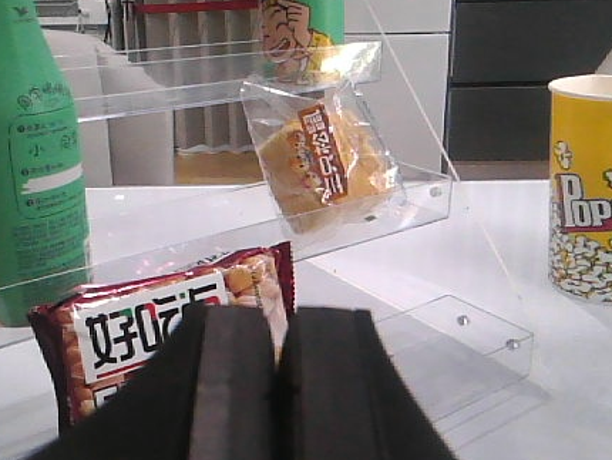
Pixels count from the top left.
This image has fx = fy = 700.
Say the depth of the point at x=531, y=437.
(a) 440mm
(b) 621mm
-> (a) 440mm
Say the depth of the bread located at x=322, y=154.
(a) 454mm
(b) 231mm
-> (a) 454mm
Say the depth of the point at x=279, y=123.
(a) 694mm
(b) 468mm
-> (b) 468mm
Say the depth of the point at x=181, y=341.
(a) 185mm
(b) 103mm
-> (b) 103mm
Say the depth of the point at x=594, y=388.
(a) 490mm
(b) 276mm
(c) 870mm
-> (a) 490mm
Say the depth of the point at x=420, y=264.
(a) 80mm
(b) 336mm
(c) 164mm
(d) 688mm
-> (d) 688mm
